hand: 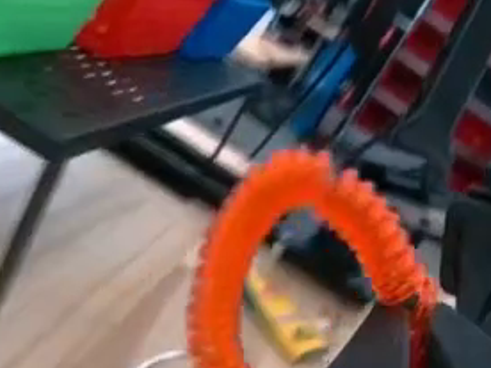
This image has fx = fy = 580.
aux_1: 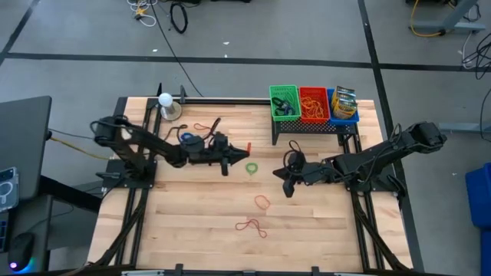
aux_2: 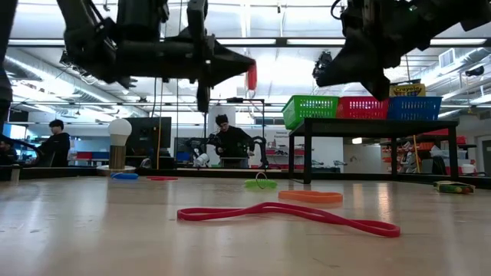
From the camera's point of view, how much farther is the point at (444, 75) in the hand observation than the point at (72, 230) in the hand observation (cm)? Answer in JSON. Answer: {"estimate_cm": 7.4}
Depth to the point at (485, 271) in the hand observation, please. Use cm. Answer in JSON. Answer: {"estimate_cm": 22.7}
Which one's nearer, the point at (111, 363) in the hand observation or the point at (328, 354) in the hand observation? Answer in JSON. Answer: {"estimate": "point at (111, 363) in the hand observation"}
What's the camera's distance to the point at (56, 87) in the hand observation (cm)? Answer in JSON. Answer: {"estimate_cm": 27.7}
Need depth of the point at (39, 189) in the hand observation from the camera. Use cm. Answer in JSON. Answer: {"estimate_cm": 25.1}
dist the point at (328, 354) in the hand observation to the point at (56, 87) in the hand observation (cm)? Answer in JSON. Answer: {"estimate_cm": 29.2}
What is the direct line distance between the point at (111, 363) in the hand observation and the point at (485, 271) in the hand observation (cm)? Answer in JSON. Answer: {"estimate_cm": 22.1}
